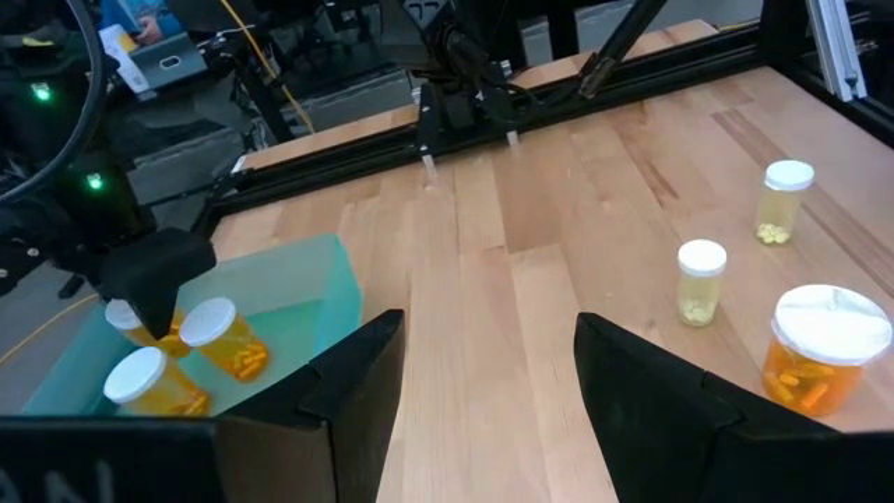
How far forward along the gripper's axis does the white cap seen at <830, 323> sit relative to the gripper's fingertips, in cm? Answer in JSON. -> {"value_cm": 10.1}
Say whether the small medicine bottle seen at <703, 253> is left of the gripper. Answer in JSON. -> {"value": false}
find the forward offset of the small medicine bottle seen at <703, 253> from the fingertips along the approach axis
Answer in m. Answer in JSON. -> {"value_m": 0.167}
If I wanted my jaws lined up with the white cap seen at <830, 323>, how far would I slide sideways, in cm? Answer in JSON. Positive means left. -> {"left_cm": -17.7}
